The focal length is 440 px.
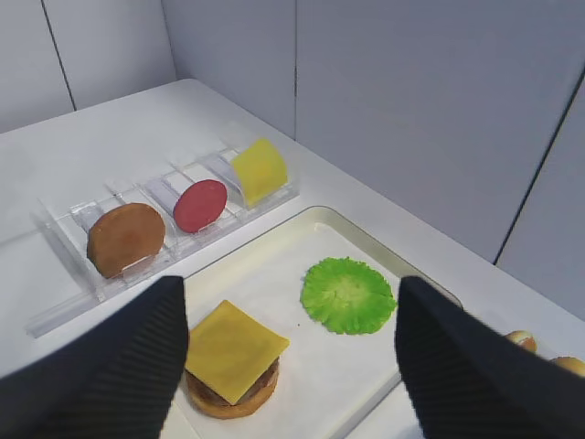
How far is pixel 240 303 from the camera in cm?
54.4

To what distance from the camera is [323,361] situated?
489 millimetres

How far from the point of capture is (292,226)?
63.9 centimetres

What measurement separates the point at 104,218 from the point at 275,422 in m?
0.29

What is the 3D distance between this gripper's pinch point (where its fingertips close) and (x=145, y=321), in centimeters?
4.3

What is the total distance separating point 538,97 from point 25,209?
69.0cm

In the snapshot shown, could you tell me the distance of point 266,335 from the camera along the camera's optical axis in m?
0.46

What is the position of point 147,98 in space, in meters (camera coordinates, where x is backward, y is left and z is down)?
(-0.939, 0.309, -0.225)

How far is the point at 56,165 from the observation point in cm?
74.5

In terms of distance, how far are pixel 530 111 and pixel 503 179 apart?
9.3 centimetres

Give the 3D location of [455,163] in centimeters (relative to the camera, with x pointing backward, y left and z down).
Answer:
(-58.6, -21.0, -5.6)

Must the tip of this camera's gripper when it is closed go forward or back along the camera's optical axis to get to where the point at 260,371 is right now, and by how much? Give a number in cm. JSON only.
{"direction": "forward", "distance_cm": 30.8}

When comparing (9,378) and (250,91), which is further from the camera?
(250,91)

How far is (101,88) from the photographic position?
956mm

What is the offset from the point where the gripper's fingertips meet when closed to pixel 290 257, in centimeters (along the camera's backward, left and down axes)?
(-48.2, 0.6, 4.5)

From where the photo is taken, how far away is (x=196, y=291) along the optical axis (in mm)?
549

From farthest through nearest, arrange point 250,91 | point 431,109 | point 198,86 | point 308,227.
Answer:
1. point 198,86
2. point 250,91
3. point 308,227
4. point 431,109

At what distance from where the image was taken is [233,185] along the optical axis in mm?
724

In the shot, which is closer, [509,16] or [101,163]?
[509,16]

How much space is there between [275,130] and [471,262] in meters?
0.43

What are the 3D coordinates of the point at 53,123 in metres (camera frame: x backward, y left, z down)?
(-0.848, 0.455, -0.156)

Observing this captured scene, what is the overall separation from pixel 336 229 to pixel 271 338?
0.762 ft

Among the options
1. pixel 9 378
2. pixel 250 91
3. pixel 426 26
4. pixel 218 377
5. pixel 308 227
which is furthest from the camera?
pixel 250 91

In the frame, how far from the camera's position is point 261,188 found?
0.66 m

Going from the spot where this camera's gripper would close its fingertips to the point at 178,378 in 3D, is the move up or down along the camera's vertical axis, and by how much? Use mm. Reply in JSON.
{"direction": "down", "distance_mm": 18}

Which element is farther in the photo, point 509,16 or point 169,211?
point 169,211

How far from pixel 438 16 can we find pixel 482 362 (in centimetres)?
52.0
